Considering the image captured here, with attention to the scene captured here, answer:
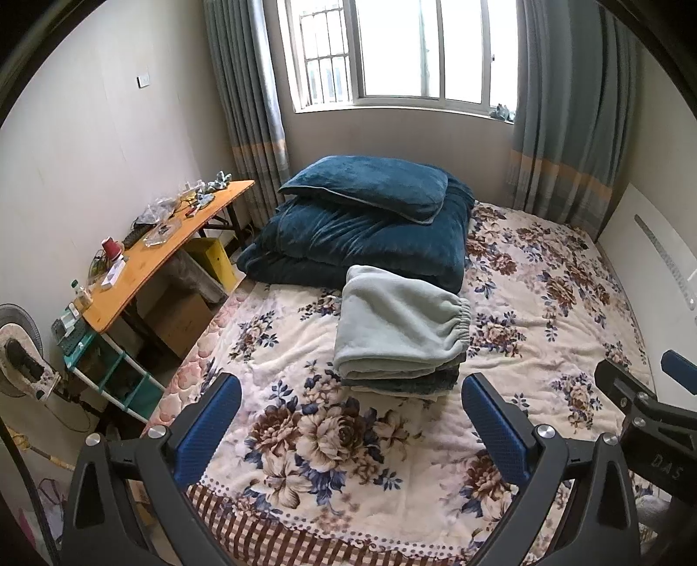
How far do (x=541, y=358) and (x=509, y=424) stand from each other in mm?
856

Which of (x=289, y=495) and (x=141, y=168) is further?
(x=141, y=168)

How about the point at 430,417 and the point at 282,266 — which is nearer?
the point at 430,417

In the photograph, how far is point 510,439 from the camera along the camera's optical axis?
7.1 cm

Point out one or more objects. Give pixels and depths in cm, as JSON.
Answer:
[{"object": "pillow", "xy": [370, 185], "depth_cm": 94.2}, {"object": "cluttered wooden table", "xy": [144, 257], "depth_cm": 95.4}, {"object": "dark blue folded quilt", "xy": [362, 244], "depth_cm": 89.7}, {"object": "floral bedspread", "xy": [331, 436], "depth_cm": 60.8}]

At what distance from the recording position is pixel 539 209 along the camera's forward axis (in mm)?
1320

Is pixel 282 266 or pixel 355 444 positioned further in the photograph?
pixel 282 266

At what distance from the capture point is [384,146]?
5.008ft

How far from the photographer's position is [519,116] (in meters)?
1.01

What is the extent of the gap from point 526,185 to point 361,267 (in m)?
1.33

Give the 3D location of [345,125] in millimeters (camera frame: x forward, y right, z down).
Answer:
(1496, -26, -1118)

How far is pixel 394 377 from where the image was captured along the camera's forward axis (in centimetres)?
58.9

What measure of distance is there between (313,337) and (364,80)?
5.385ft

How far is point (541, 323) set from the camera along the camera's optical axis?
774 mm

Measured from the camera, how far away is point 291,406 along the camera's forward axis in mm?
669

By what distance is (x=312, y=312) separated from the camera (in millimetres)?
905

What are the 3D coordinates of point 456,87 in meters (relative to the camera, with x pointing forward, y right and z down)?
(1.183, 0.670, -1.295)

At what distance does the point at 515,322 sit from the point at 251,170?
1.96 meters
